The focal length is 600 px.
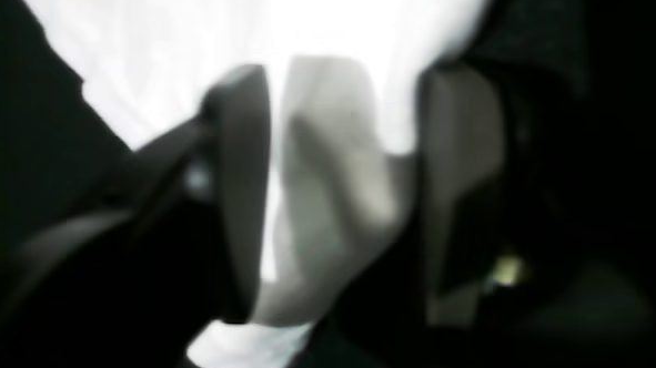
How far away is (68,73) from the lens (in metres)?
0.230

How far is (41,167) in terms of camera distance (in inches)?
11.57

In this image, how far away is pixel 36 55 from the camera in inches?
9.85

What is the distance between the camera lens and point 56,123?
10.16 inches

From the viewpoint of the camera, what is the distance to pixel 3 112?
12.27 inches

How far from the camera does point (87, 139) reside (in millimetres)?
236
